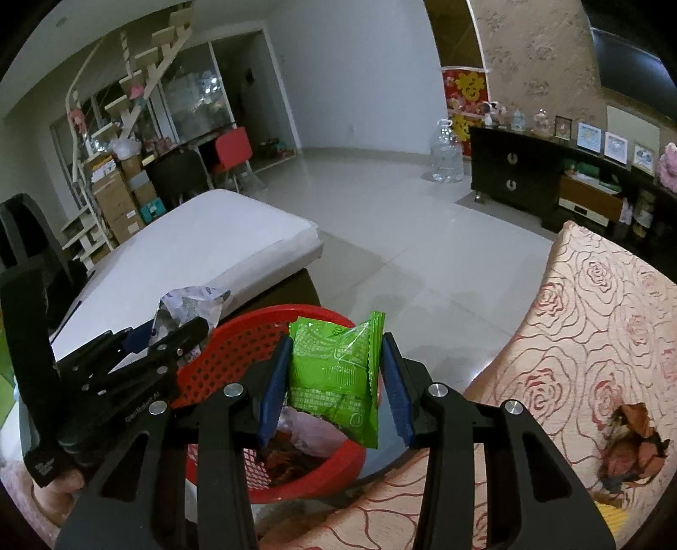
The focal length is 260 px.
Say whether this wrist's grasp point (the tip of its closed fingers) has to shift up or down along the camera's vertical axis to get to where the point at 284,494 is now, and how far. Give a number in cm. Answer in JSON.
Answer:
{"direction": "down", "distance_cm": 9.7}

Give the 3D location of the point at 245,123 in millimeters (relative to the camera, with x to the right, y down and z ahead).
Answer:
(-1690, -2873, 4014)

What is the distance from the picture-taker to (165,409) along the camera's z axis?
0.061 m

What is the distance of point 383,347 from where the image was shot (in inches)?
4.22

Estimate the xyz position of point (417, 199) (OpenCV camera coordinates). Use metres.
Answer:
(0.477, -0.464, 1.439)

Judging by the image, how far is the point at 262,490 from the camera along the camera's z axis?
121 millimetres

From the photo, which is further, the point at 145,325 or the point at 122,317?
the point at 122,317

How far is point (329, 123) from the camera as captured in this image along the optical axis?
8.536 feet

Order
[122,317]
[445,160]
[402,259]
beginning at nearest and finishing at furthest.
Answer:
[122,317] → [402,259] → [445,160]

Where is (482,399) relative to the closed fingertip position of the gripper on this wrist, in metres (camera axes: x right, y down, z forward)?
(0.138, 0.079, 0.073)

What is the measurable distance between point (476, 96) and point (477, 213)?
2.761 ft

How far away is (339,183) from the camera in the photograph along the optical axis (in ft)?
6.407

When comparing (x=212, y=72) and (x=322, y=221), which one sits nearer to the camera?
(x=322, y=221)

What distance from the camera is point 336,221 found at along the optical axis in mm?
1459

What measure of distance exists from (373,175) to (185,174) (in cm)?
159.1

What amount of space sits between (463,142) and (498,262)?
1.104 m

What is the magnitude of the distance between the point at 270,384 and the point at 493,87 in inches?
72.38

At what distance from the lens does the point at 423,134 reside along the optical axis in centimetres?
177.1

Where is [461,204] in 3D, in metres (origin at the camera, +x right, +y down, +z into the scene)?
(0.691, -0.407, 1.286)

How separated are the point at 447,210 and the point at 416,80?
1141 mm

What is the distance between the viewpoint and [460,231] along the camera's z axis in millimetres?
1102

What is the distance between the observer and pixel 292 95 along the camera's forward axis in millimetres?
2783

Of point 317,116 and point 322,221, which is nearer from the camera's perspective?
point 322,221

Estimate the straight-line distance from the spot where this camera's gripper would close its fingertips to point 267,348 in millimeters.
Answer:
193

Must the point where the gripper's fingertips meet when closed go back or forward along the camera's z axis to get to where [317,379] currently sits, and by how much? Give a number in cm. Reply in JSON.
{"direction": "back", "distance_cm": 3.1}

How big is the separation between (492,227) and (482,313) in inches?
21.94

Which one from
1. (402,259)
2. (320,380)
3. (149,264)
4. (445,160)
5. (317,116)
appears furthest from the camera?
(317,116)
